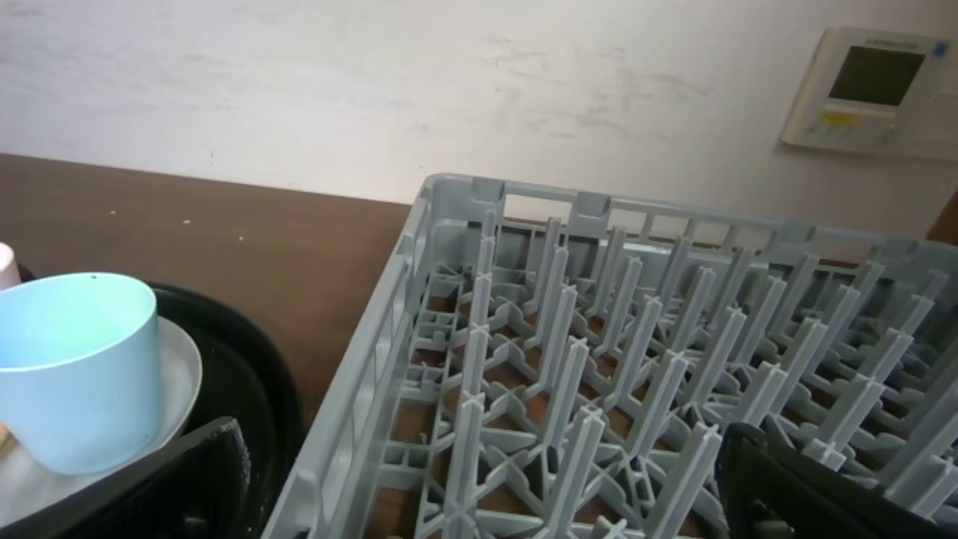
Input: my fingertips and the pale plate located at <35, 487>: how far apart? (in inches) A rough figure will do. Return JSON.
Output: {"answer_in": 11}
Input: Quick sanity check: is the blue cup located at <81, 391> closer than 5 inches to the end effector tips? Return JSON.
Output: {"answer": false}
